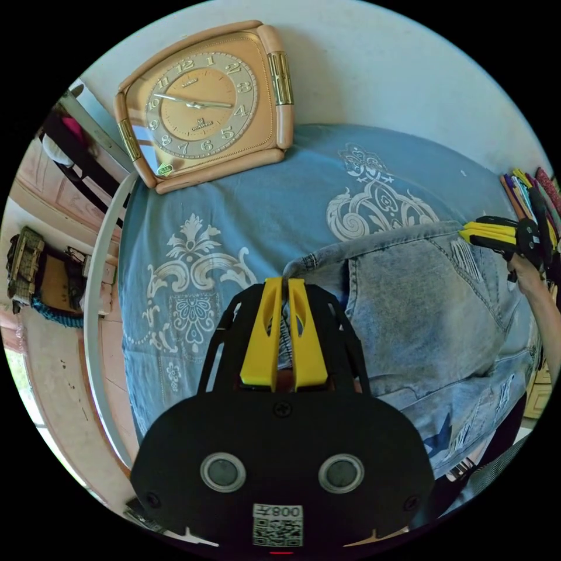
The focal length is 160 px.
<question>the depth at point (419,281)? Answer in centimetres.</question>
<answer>About 19.8 cm</answer>
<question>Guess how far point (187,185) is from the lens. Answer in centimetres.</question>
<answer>About 28.8 cm</answer>
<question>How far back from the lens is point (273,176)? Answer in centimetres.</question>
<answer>About 27.1 cm</answer>
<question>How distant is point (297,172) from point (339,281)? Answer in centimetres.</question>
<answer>About 22.1 cm</answer>
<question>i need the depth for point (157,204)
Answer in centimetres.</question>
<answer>About 29.5 cm</answer>
